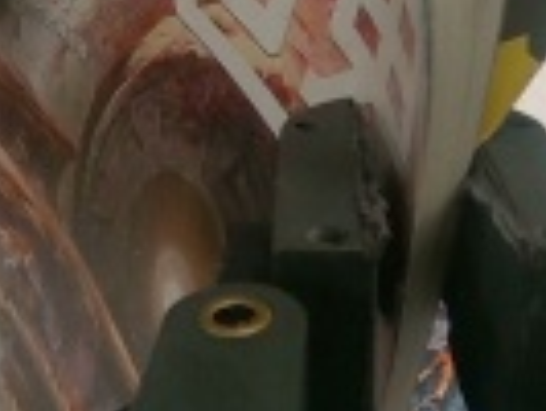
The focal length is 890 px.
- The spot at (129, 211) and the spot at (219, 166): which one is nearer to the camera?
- the spot at (219, 166)
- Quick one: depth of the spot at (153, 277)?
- 165 mm
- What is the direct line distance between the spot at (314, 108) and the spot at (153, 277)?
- 76 mm
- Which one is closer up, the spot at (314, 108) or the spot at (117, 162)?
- the spot at (314, 108)
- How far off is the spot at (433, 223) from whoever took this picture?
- 88 mm
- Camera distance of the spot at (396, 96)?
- 89 mm
